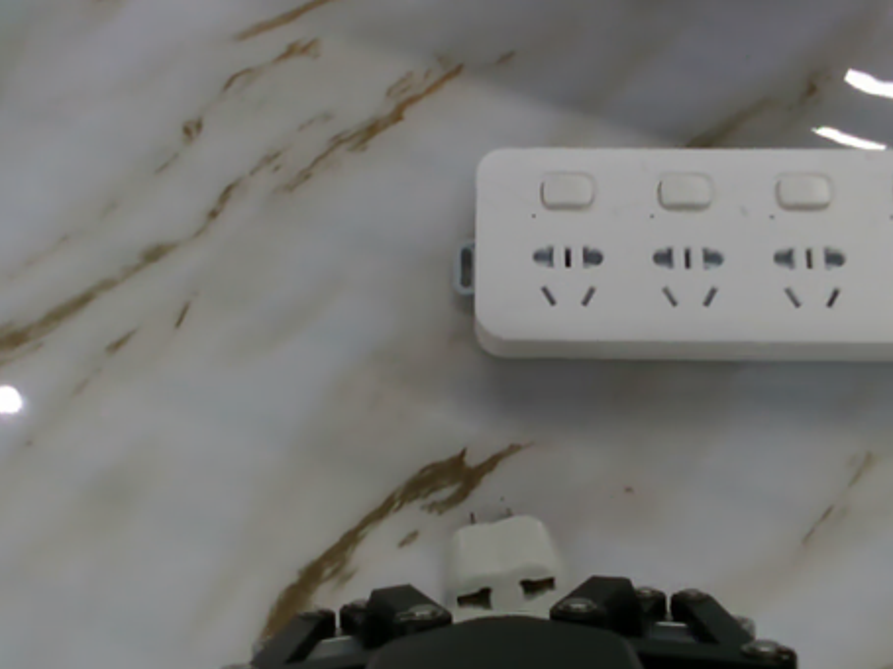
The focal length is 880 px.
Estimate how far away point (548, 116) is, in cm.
35.5
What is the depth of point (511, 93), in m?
0.358
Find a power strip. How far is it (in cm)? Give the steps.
Location: (666, 254)
Edge pixels: (773, 358), (775, 151)
Span in pixels = √((775 − 773)² + (358 − 151)²) = 207 px
Actual span ≈ 7.6 cm
Depth = focal length × actual span / span in pixels = 880 × 7.6 / 207 = 32.3 cm
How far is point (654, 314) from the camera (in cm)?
30.4
